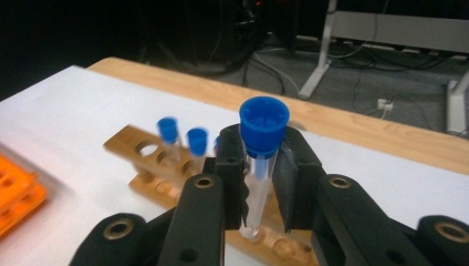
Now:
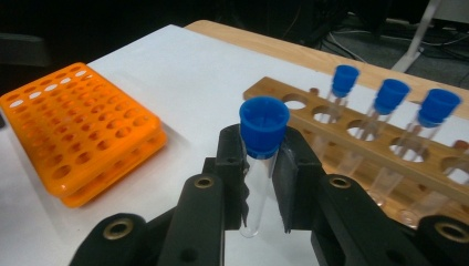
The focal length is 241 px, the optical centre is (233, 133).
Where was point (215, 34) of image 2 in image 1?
[119, 72]
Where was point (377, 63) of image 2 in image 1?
[296, 76]
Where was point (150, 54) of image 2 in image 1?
[46, 101]
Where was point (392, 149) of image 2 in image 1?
hidden
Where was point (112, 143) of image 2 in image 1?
out of view
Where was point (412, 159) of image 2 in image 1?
hidden
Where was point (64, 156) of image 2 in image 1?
out of view
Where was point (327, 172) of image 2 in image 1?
hidden
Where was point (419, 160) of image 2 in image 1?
hidden
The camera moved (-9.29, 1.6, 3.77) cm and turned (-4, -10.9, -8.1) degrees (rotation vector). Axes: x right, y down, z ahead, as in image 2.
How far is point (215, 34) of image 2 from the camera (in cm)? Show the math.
In image 1: (119, 72)
Lens distortion: small
Corrected for the turn = (119, 72) rotated by (4, 10.9, 8.1) degrees = (179, 47)
Parallax in x = 179 − 215 = -36 px
Pixels from centre = 179 − 233 = -54 px
Depth = (focal length × move right − pixels from centre × move ahead) ÷ parallax = (241 × (-9.29) − (-54) × 3.77) ÷ (-36) = (-2238.89 − (-203.58)) ÷ (-36) = -2035.31 ÷ (-36) = 56.5 cm
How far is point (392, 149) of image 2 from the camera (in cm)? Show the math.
In image 1: hidden, so can't triangulate
Depth ≈ 16.9 cm
